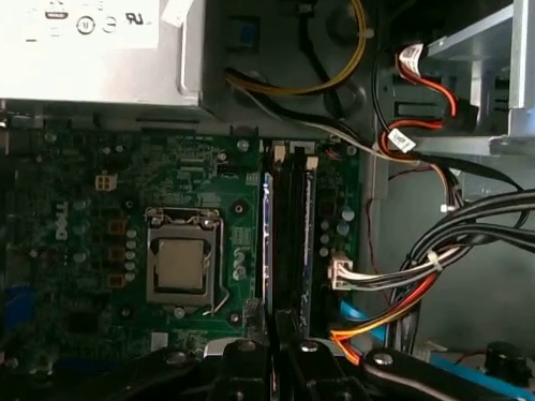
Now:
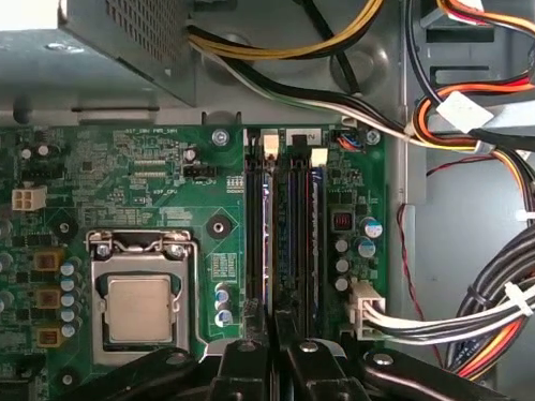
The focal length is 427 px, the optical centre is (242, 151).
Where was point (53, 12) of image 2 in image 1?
[197, 98]
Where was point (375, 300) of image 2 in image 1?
[346, 262]
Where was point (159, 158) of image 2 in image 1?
[199, 157]
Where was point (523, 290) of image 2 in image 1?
[439, 254]
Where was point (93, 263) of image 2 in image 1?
[149, 230]
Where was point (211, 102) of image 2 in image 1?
[236, 118]
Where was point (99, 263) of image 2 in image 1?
[153, 230]
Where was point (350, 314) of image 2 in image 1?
[328, 272]
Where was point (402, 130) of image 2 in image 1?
[371, 146]
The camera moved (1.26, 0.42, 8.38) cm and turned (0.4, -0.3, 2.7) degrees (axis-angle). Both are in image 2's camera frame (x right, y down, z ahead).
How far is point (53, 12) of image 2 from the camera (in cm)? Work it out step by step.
Match in image 1: (197, 98)
Lens distortion: small
Corrected for the turn = (197, 98) rotated by (-0.4, 0.3, -2.7) degrees = (197, 103)
Shift in x = 197 - 53 = 144 px
Pixels from centre = 197 - 242 = -45 px
Depth = (focal length · move right - pixels from centre · move ahead) / shift = (427 · 1.26 - (-45) · 8.38) / 144 = (538.02 - (-377.1)) / 144 = 915.12 / 144 = 6.4 cm
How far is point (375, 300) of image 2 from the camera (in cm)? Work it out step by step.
Match in image 1: (346, 262)
Lens distortion: small
Corrected for the turn = (346, 262) rotated by (-0.4, 0.3, -2.7) degrees = (354, 260)
Shift in y = 260 - 300 = -40 px
Pixels from centre = 260 - 151 = 109 px
Depth = (focal length · move down - pixels from centre · move ahead) / shift = (427 · 0.42 - 109 · 8.38) / (-40) = (179.34 - 913.42) / (-40) = -734.08 / (-40) = 18.4 cm
